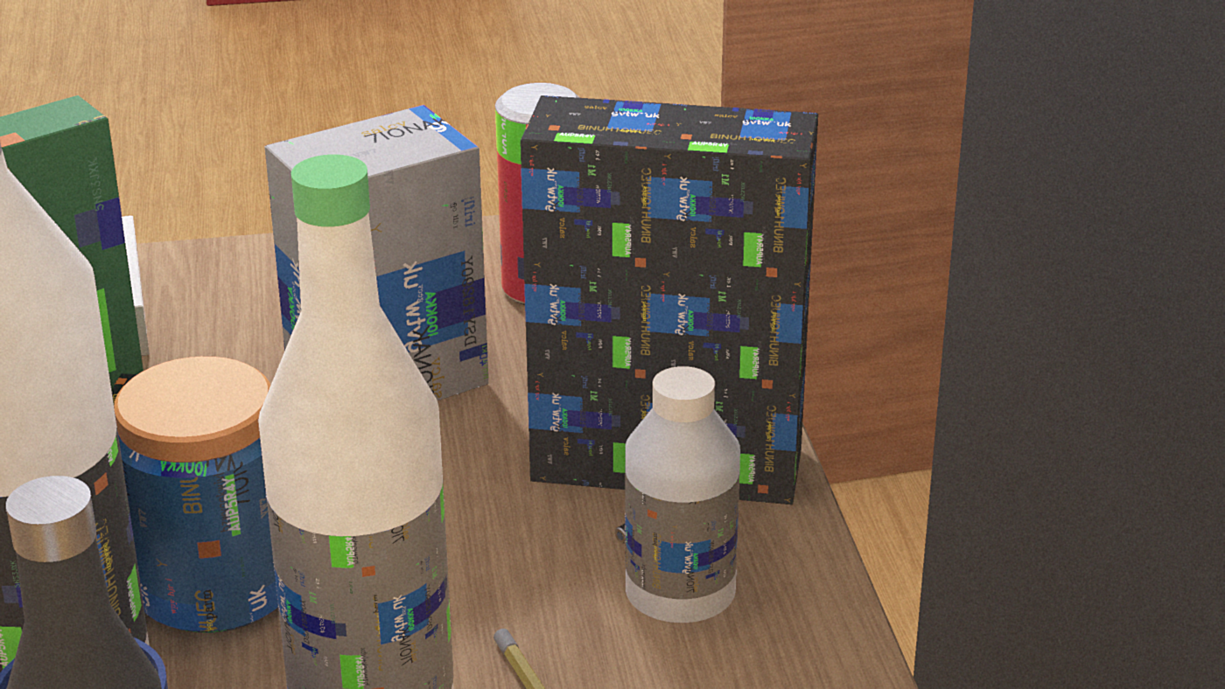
Is the jar near (198,492) nearer than 2000 mm to the camera or not?
Yes.
Work out which of the bottle near (353,466) and the box near (665,278) is closer to the camera.
The bottle.
what depth is the point at (668,455) at
1039 mm.
